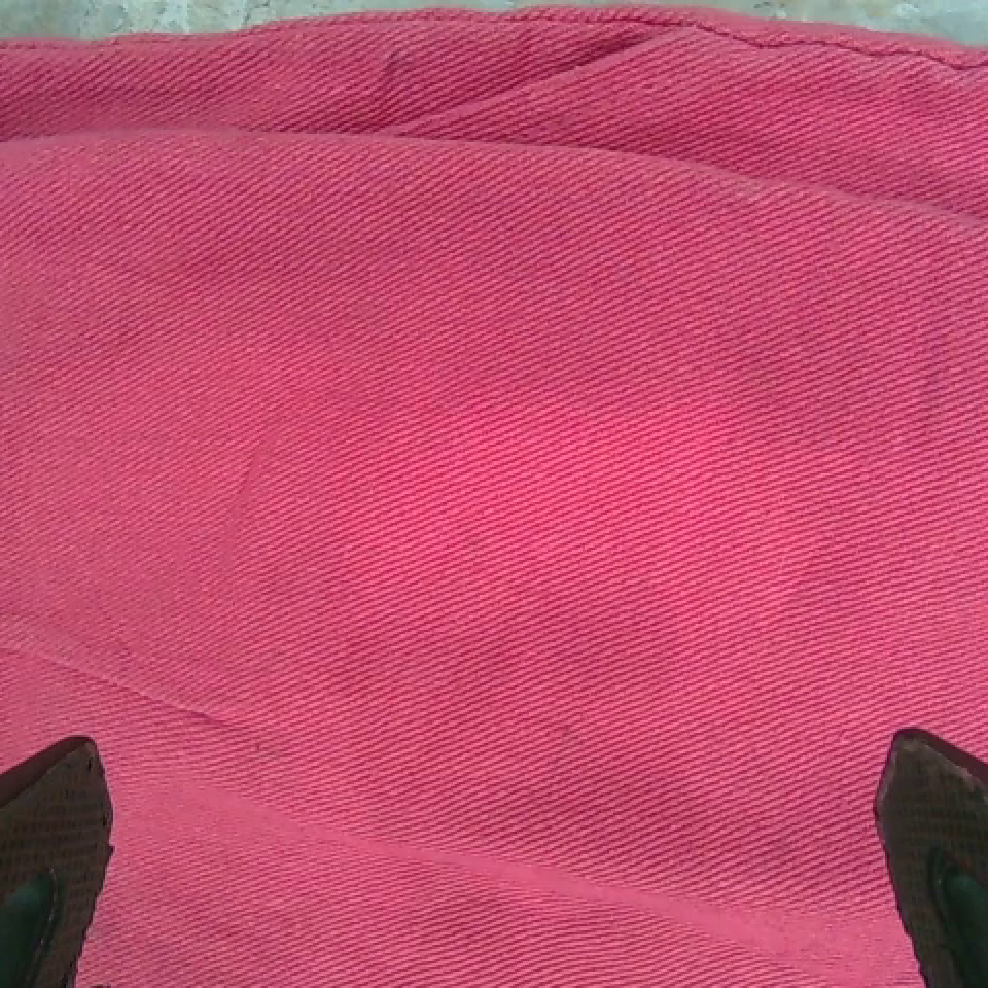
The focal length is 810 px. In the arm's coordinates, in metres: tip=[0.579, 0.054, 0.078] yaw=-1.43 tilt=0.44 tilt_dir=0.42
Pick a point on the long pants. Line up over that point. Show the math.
Long pants: pixel (503, 455)
Spot straight below the gripper: (534, 657)
Offset right in the picture ≈ -0.005 m
Offset up in the picture ≈ 0.039 m
Picture right, in the arm's axes = (cos(yaw), sin(yaw)) = (cos(-1.43), sin(-1.43)) = (0.140, -0.990)
Picture up, in the arm's axes = (-sin(yaw), cos(yaw)) = (0.990, 0.140)
Move = offset right × picture right + offset up × picture up = -0.005 × (0.140, -0.990) + 0.039 × (0.990, 0.140) = (0.038, 0.010) m
Goal = tip + move = (0.579, 0.054) + (0.038, 0.010) = (0.617, 0.064) m
Distance to move = √(0.038² + 0.010²) = 0.039 m
Lined up before the move (within 0.02 m)? 0.039 ≥ 0.02, so no
